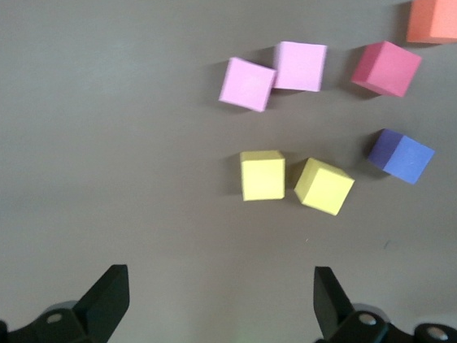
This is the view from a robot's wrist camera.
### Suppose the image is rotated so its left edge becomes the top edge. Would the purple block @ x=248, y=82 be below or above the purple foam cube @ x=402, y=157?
Above.

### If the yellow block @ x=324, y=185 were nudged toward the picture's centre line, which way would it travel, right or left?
Left.

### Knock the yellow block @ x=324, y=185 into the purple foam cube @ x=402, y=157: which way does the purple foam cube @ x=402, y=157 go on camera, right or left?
Right.

